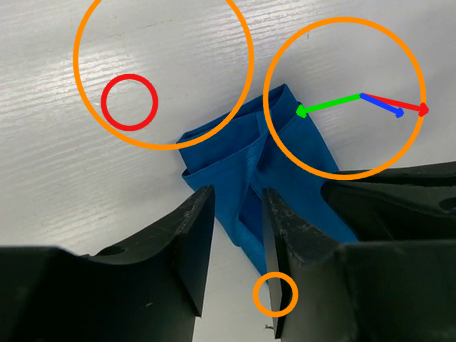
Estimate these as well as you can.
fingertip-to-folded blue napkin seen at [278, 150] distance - 5.7 cm
